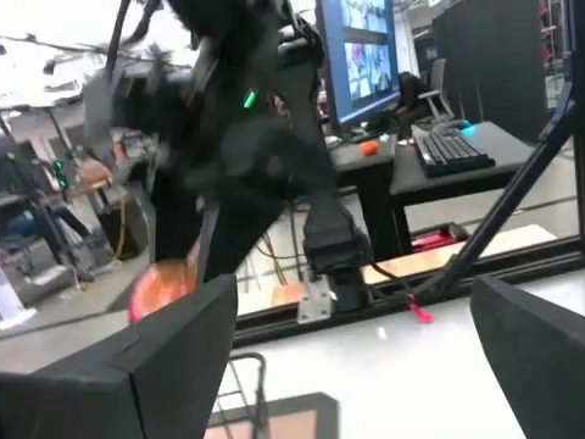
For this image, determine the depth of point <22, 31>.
It's roughly 136.7 in from the lens.

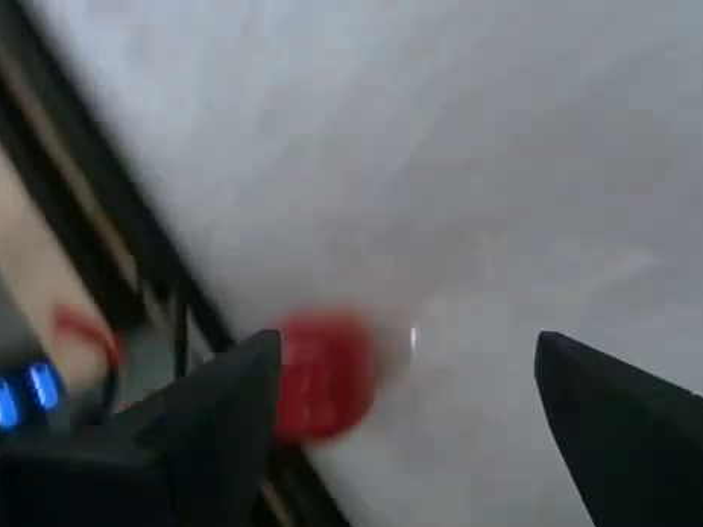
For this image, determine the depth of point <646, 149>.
It's roughly 7.6 in from the lens.

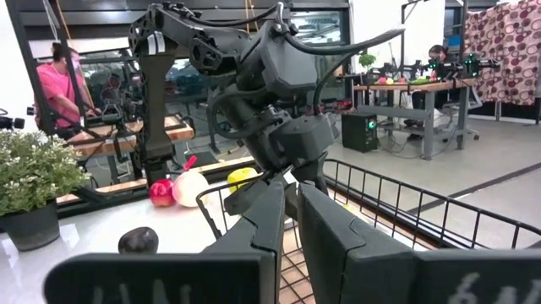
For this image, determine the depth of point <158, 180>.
It's roughly 24.5 in from the lens.

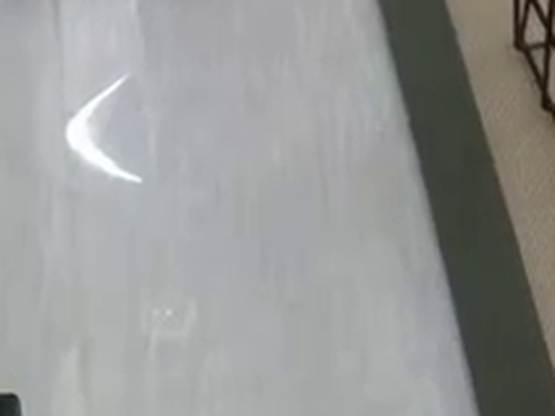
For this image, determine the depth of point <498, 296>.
It's roughly 10.7 in from the lens.

